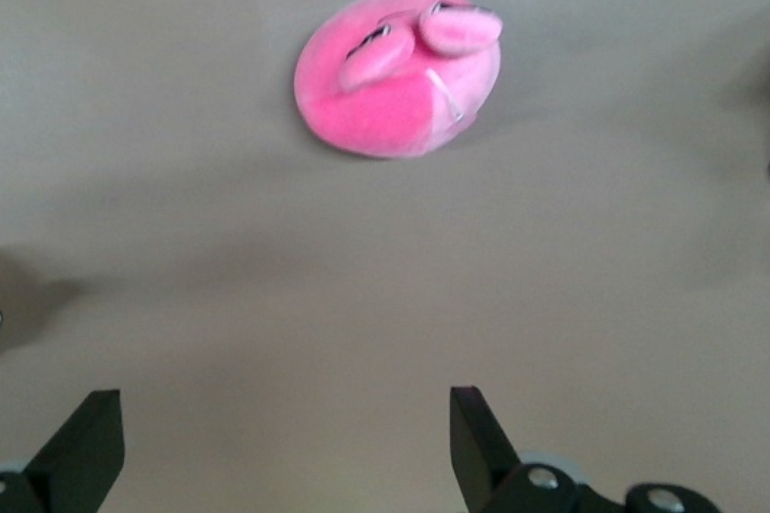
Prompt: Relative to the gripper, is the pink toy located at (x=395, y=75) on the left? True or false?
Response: false

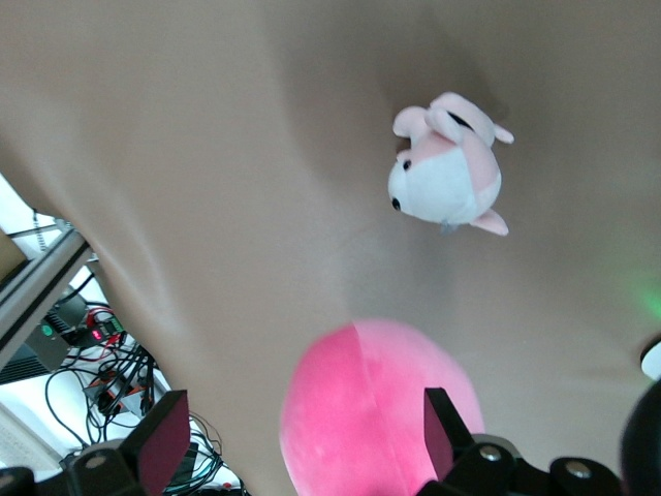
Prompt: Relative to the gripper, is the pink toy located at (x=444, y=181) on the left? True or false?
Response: false

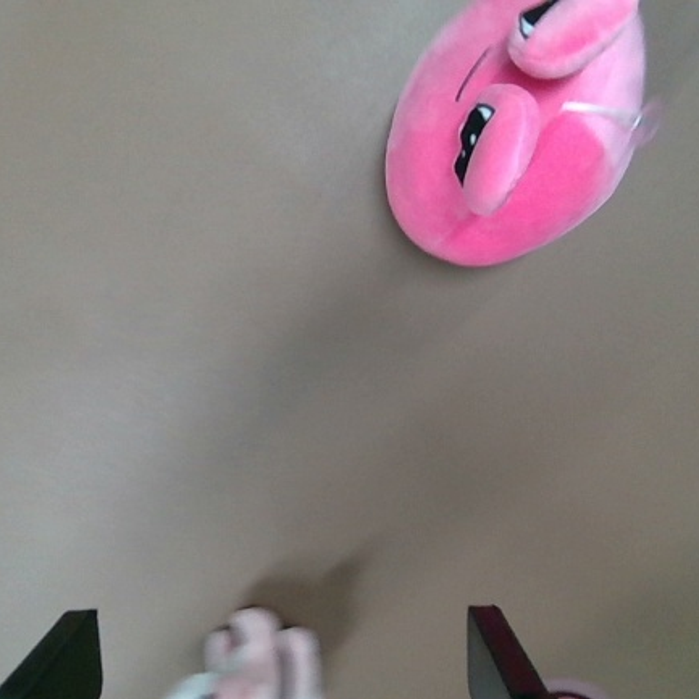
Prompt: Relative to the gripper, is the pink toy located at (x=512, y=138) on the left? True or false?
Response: false

